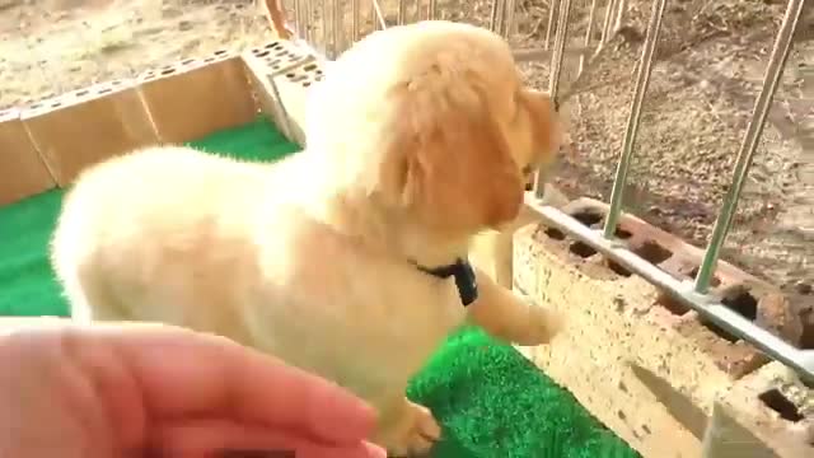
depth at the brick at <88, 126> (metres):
2.52
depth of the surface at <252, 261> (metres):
1.78
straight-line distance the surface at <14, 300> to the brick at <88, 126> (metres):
0.37
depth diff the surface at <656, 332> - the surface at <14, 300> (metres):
-0.43
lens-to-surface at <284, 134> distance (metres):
2.62
